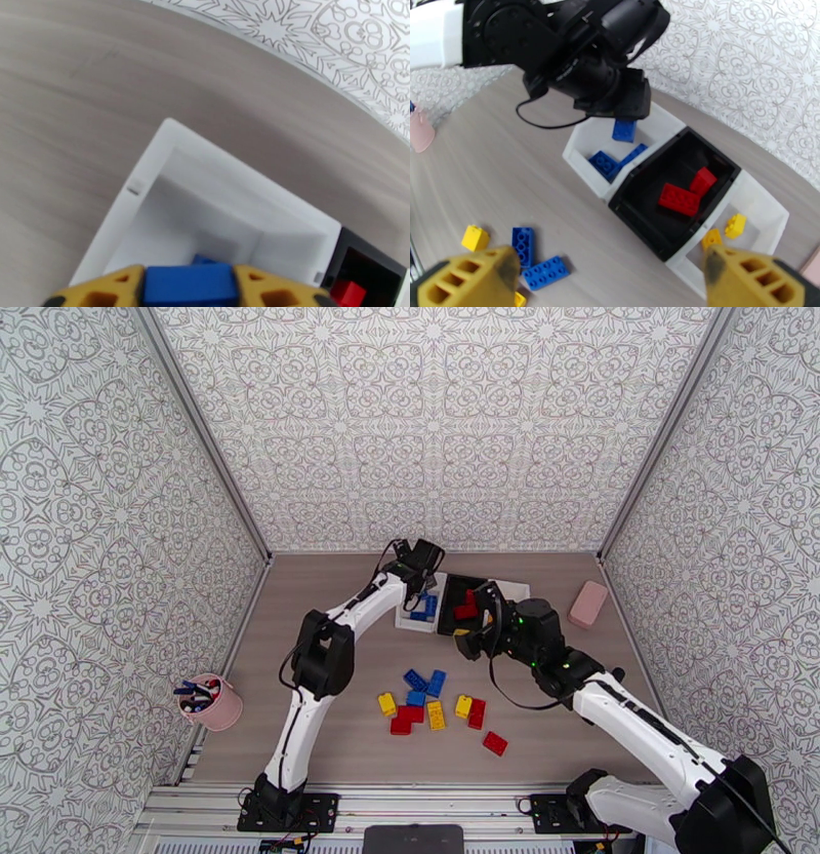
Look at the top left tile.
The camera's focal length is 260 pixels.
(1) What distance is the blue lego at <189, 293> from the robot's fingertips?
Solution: about 1.9 centimeters
